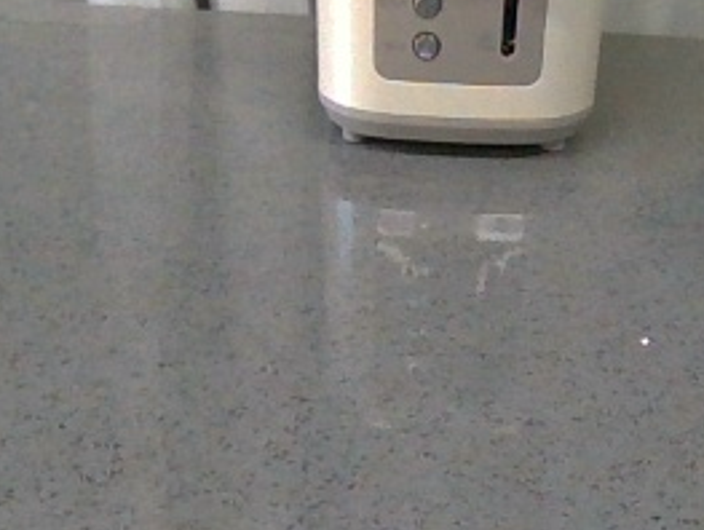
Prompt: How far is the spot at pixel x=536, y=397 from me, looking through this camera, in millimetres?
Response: 377

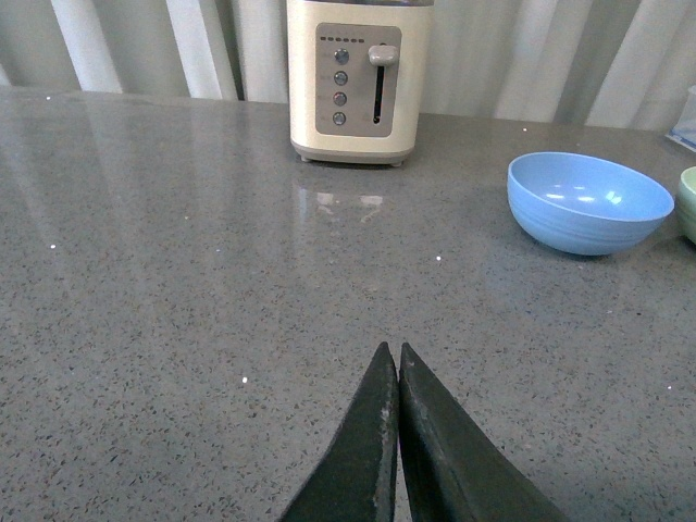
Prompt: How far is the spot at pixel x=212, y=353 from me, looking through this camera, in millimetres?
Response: 270

